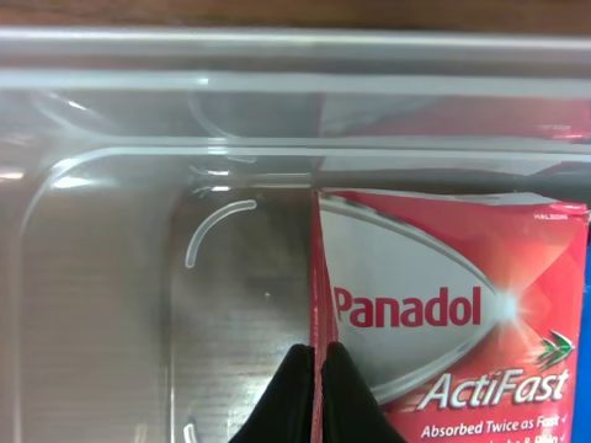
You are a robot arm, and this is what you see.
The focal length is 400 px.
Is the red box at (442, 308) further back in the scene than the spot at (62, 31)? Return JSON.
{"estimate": false}
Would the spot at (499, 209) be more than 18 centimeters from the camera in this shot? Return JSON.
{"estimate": false}
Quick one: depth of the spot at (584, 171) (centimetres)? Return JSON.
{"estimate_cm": 12.7}
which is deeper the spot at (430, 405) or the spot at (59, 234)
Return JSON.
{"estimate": "spot at (59, 234)"}
